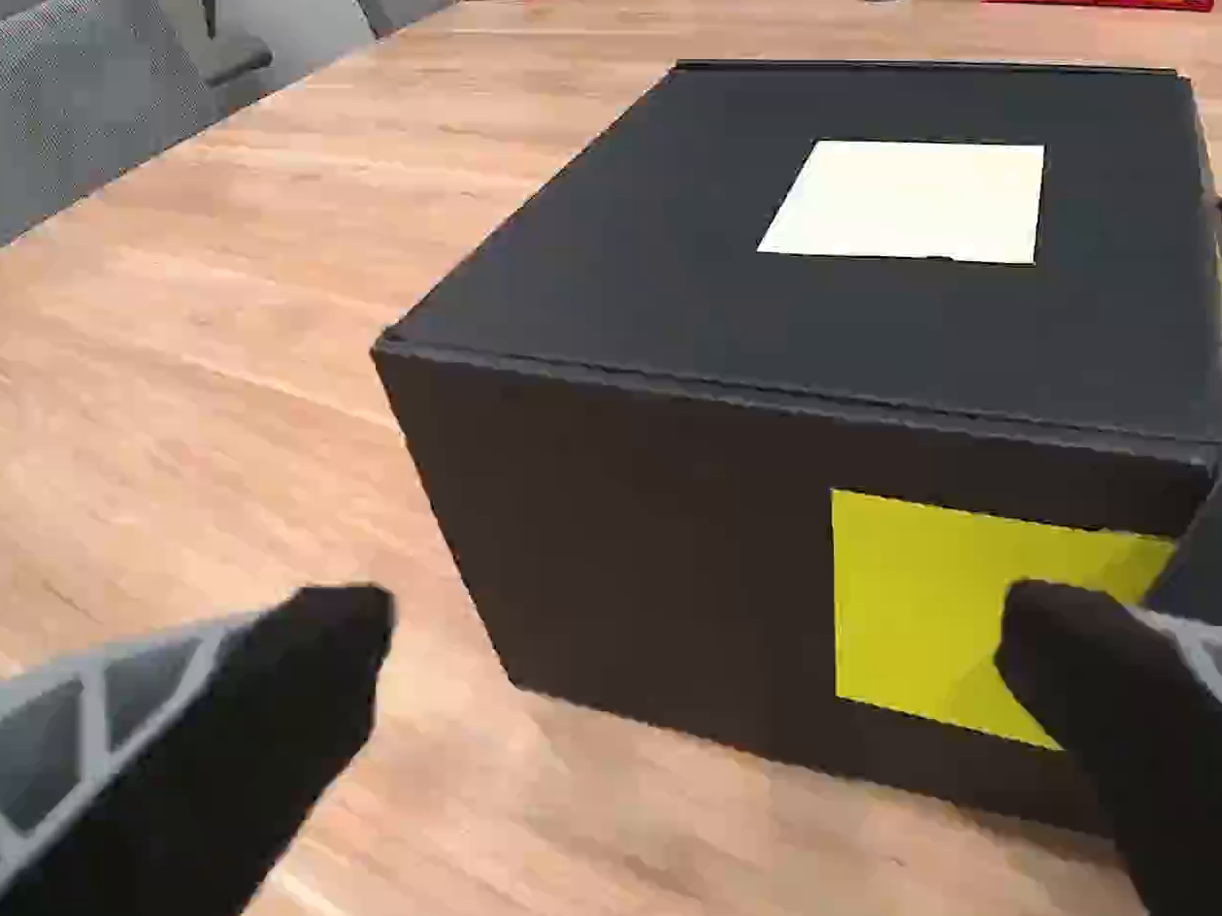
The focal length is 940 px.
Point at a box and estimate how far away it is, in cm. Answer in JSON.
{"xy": [654, 507], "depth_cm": 24.6}
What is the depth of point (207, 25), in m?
2.306
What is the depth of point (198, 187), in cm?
80.8
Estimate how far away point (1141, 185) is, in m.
0.272
